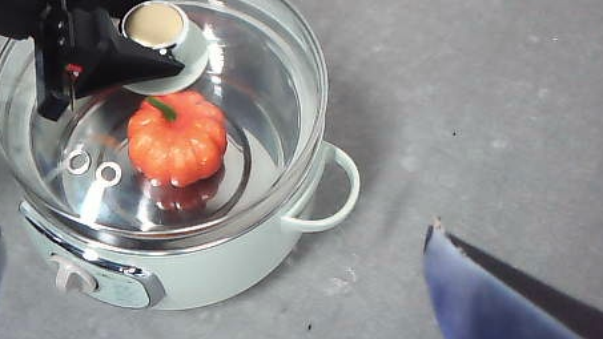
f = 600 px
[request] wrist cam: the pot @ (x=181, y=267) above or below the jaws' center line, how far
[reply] down: 0.158m
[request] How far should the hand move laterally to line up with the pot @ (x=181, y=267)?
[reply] left: 0.023m
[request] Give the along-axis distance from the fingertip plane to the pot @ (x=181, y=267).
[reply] 0.219m
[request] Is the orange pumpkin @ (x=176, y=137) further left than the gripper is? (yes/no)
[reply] yes
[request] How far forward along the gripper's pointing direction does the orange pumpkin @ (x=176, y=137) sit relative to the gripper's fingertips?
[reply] 0.309m
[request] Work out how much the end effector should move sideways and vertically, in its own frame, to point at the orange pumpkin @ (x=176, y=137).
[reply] left: 0.030m and down: 0.102m
